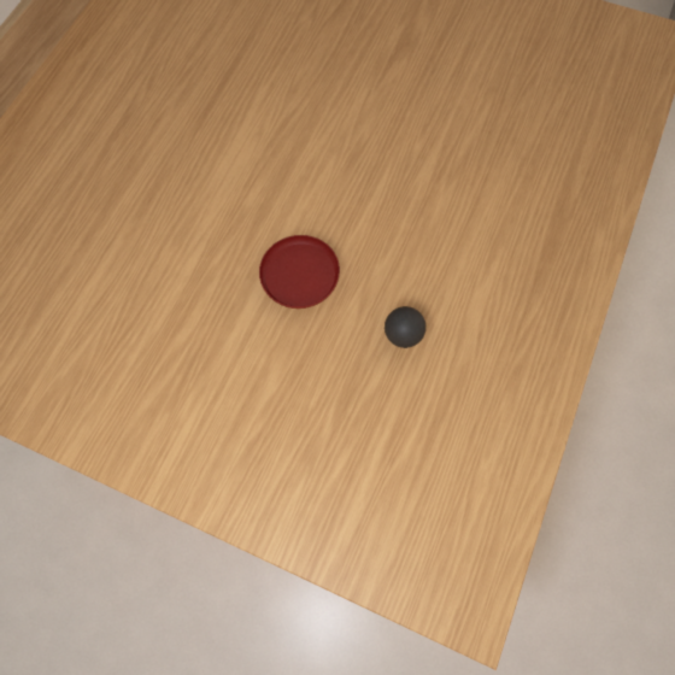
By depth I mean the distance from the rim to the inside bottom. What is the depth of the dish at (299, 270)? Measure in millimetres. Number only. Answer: 16
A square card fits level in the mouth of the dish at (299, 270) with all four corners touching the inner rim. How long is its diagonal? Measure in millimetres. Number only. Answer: 132
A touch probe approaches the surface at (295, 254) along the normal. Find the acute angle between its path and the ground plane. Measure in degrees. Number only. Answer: 90
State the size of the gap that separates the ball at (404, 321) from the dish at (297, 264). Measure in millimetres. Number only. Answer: 103
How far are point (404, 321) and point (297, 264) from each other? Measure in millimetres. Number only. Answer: 227
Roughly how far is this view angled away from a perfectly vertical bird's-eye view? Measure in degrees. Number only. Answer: 21
